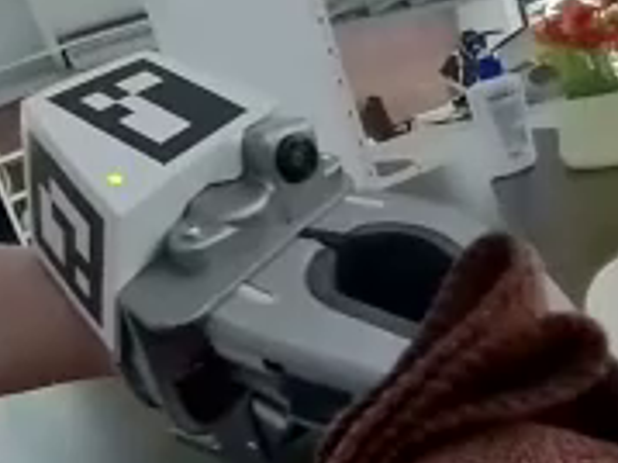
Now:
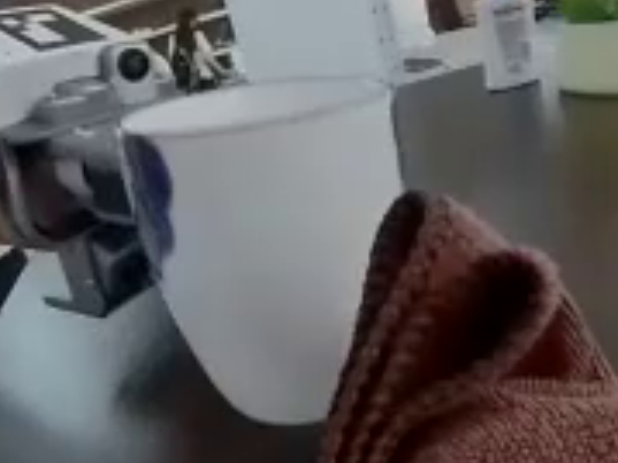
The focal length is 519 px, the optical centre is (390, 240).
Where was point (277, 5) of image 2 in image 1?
hidden
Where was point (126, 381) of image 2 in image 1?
out of view
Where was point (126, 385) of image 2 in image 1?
out of view
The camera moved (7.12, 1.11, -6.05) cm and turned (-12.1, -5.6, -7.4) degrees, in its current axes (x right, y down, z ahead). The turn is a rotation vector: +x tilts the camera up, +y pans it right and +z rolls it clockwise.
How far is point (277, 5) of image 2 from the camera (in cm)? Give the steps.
Same point in image 1: hidden, so can't triangulate
Estimated depth ≈ 82.7 cm
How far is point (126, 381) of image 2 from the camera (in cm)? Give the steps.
Same point in image 1: out of view, so can't triangulate
Estimated depth ≈ 24.8 cm
